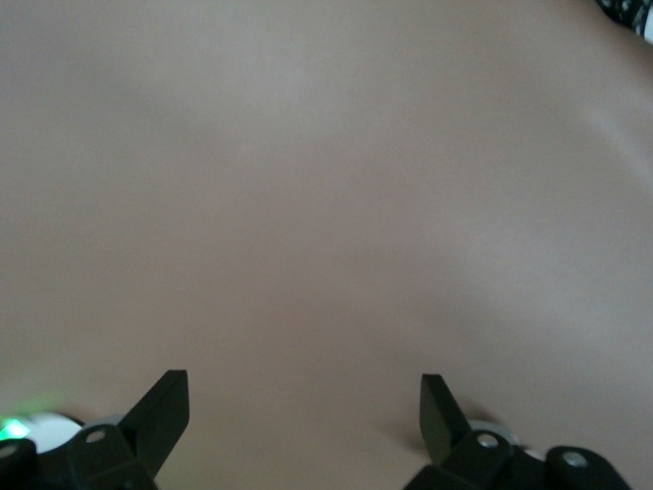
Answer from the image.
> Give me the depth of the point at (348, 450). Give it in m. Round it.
0.61 m.
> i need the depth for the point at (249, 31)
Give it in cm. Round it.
50 cm.
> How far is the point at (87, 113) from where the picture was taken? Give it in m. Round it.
0.54 m.
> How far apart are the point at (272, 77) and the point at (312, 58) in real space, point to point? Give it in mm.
56 mm.
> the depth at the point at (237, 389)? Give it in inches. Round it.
24 in.
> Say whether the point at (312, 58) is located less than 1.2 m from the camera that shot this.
Yes.
